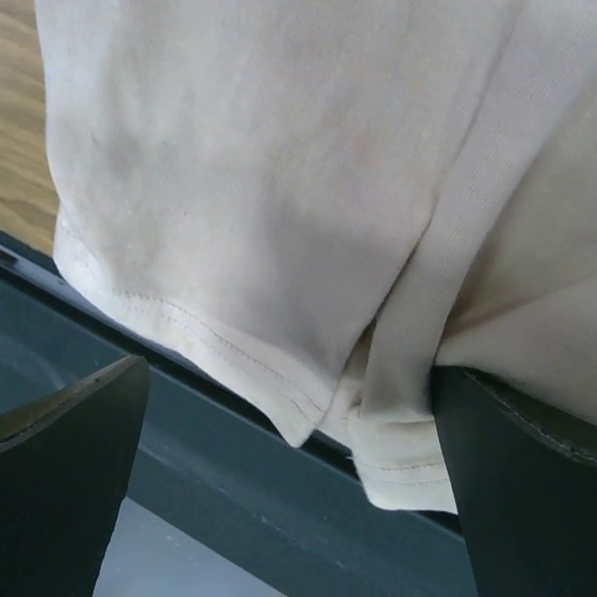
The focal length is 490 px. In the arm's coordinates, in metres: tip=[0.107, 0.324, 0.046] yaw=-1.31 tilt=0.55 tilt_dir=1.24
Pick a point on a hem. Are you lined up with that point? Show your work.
Hem: pixel (279, 374)
Where the gripper would land: (303, 345)
Gap right in the picture: about -0.008 m
Gap up in the picture: about -0.012 m
Picture right, in the arm's axes = (cos(yaw), sin(yaw)) = (cos(-1.31), sin(-1.31)) = (0.258, -0.966)
Picture up, in the arm's axes = (-sin(yaw), cos(yaw)) = (0.966, 0.258)
Move = gap right * picture right + gap up * picture up = -0.008 * (0.258, -0.966) + (-0.012) * (0.966, 0.258) = (-0.014, 0.005) m
Goal = tip + move = (0.107, 0.324) + (-0.014, 0.005) = (0.093, 0.329) m
Length of the move = sqrt((-0.014)^2 + 0.005^2) = 0.015 m
Lined up (within 0.02 m)? 0.015 < 0.02, so yes
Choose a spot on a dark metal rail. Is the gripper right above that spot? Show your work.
Dark metal rail: pixel (217, 486)
Where the gripper would land: (303, 345)
Gap right in the picture: about -0.055 m
Gap up in the picture: about -0.115 m
Picture right, in the arm's axes = (cos(yaw), sin(yaw)) = (cos(-1.31), sin(-1.31)) = (0.258, -0.966)
Picture up, in the arm's axes = (-sin(yaw), cos(yaw)) = (0.966, 0.258)
Move = gap right * picture right + gap up * picture up = -0.055 * (0.258, -0.966) + (-0.115) * (0.966, 0.258) = (-0.125, 0.023) m
Goal = tip + move = (0.107, 0.324) + (-0.125, 0.023) = (-0.018, 0.347) m
Length of the move = sqrt((-0.125)^2 + 0.023^2) = 0.127 m
Lined up (within 0.02 m)? 0.127 >= 0.02, so no
